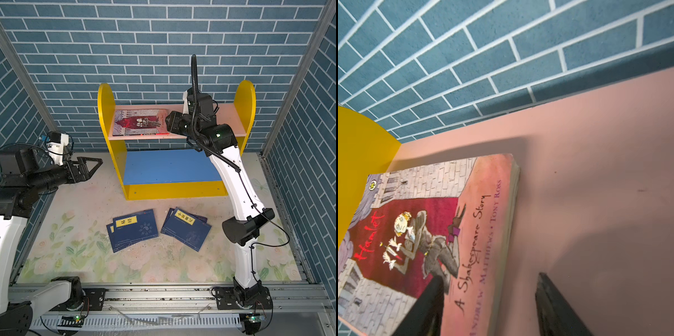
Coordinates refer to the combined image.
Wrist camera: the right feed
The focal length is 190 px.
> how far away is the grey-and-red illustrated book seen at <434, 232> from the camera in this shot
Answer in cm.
The grey-and-red illustrated book seen at <434, 232> sits about 14.6 cm away.
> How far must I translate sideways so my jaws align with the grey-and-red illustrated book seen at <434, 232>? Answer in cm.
Roughly 3.8 cm to the left.
